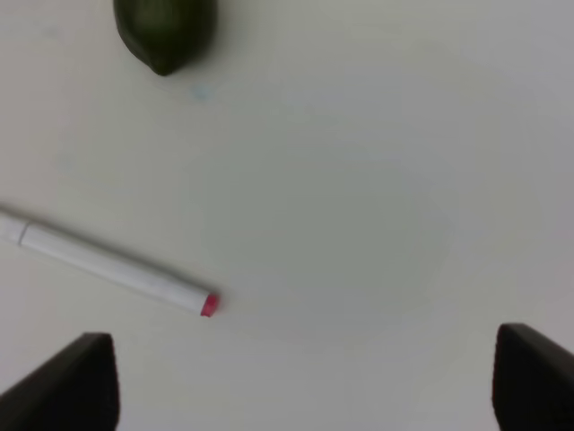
Operator: Work out how far the marker located at (x=108, y=264) is from the camera's viewpoint. (in centimeters) A rough figure will do. Spell it out.
Robot: Thirty centimetres
Operator: From where this photo was taken, how far away is the green fruit located at (x=166, y=27)? (in centimeters) A rough figure will do. Spell it out.
Robot: Twenty-seven centimetres
Operator: From the viewpoint of this shot, is the spot at pixel (x=300, y=383) under 55 centimetres away? Answer yes or no.
Robot: Yes
Operator: For the log: distance between the marker located at (x=108, y=264) and the green fruit located at (x=166, y=27)? (in centimeters) A rough figure will do. Spell it out.
Robot: Thirteen centimetres
Operator: How far off is the spot at pixel (x=475, y=356) from whoever took this picture? (in centimeters) A rough figure will do. Spell it out.
Robot: Thirty centimetres
